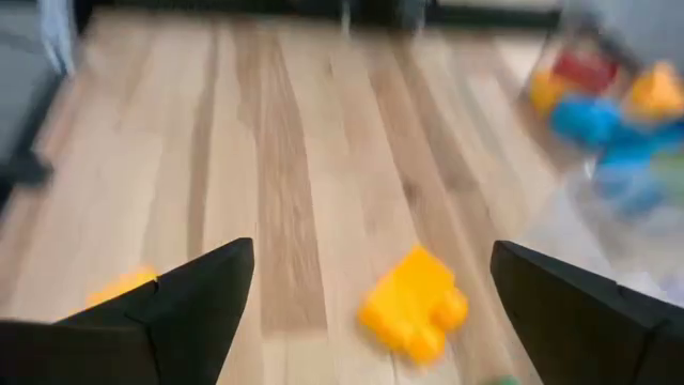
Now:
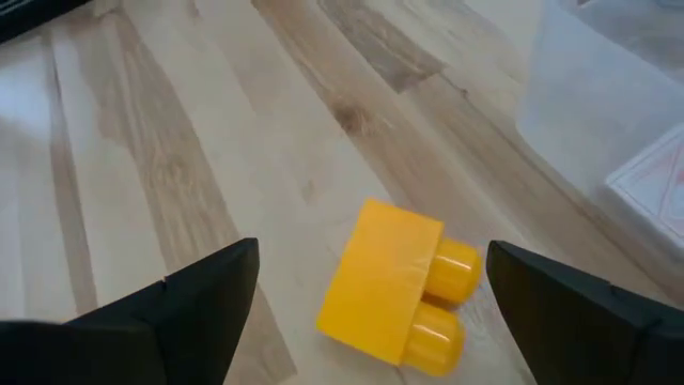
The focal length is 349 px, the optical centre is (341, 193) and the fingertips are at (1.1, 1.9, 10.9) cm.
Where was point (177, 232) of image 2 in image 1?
[273, 214]
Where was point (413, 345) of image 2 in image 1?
[414, 341]
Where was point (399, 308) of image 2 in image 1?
[415, 316]
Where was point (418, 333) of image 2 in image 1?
[420, 336]
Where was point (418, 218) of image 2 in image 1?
[443, 268]
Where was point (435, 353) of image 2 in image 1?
[424, 351]
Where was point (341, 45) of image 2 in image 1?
[420, 141]
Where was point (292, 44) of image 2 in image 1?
[388, 125]
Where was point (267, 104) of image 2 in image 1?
[359, 157]
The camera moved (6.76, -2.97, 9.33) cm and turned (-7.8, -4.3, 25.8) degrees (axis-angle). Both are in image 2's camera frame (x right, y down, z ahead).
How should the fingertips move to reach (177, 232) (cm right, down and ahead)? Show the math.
In image 1: (273, 214)
Lens distortion: small
Without the rotation = (273, 214) rotated by (7.8, 4.3, -25.8) degrees = (304, 189)
Shift in x = 304 - 177 = 127 px
Pixels from centre = 304 - 341 = -37 px
Depth = (focal length * move right - pixels from centre * move ahead) / shift = (349 * 6.76 - (-37) * 9.33) / 127 = (2359.24 - (-345.21)) / 127 = 2704.45 / 127 = 21.3 cm
Right of the camera = (x - centre x) * depth / focal length = (177 - 341) * 21.3 / 349 = -10.0 cm
Down from the camera = (y - centre y) * depth / focal length = (232 - 193) * 21.3 / 349 = 2.4 cm
From the fingertips = (right, down, depth) - fingertips = (-10.0, 2.4, 21.3) - (1.1, 1.9, 10.9) = (-11.1, 0.5, 10.4) cm
Would the fingertips close on that exact spot? no
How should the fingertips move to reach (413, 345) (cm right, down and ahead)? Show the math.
In image 1: (414, 341)
Lens distortion: small
Without the rotation = (414, 341) rotated by (7.8, 4.3, -25.8) degrees = (484, 241)
Shift in y = 241 - 345 = -104 px
Pixels from centre = 241 - 193 = 48 px
Depth = (focal length * move down - pixels from centre * move ahead) / shift = (349 * (-2.97) - 48 * 9.33) / (-104) = (-1036.53 - 447.84) / (-104) = -1484.37 / (-104) = 14.3 cm
Right of the camera = (x - centre x) * depth / focal length = (413 - 341) * 14.3 / 349 = 3.0 cm
Down from the camera = (y - centre y) * depth / focal length = (345 - 193) * 14.3 / 349 = 6.2 cm
From the fingertips = (right, down, depth) - fingertips = (3.0, 6.2, 14.3) - (1.1, 1.9, 10.9) = (1.9, 4.3, 3.4) cm
Would the fingertips close on that exact spot? no
